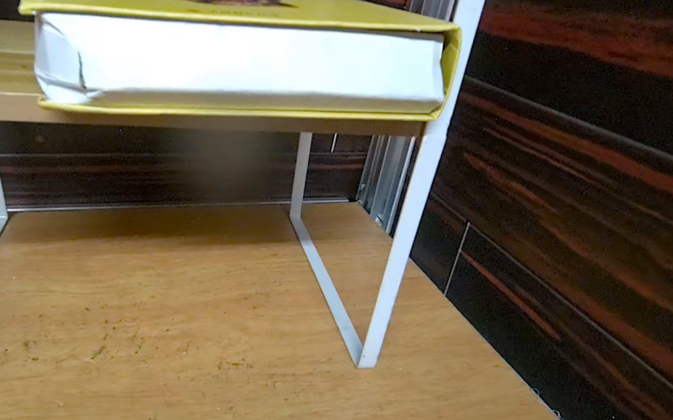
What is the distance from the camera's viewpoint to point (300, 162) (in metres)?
0.456

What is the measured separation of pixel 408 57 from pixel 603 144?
0.676ft

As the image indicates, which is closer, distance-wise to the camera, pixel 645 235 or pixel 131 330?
pixel 131 330

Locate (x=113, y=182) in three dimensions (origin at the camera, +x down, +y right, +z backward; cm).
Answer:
(-2.8, -23.3, -43.5)

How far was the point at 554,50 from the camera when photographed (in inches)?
15.10

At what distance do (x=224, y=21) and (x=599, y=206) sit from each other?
0.940 feet

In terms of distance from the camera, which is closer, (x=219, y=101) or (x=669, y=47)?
(x=219, y=101)

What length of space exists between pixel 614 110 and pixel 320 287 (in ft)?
0.735

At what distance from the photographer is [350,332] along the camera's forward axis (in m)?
0.337

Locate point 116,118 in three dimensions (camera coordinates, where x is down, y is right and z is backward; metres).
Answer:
(-0.035, -0.090, -0.172)

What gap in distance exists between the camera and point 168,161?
17.61 inches

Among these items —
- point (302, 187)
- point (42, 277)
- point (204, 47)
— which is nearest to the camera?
point (204, 47)

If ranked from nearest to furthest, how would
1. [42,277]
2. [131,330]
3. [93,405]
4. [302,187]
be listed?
[93,405] < [131,330] < [42,277] < [302,187]

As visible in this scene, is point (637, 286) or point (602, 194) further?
point (602, 194)

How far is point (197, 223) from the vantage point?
44.0 centimetres

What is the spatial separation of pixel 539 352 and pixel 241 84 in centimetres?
32.7

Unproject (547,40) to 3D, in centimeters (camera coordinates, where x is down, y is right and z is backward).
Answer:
(-11.5, 14.8, -38.8)

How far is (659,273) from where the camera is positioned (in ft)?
1.033

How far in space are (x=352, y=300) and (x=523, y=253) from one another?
0.142 m

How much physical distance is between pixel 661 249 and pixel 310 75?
0.808ft

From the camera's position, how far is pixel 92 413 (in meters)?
0.225

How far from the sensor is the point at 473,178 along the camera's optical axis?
1.495ft

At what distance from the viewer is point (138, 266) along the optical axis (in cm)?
35.3
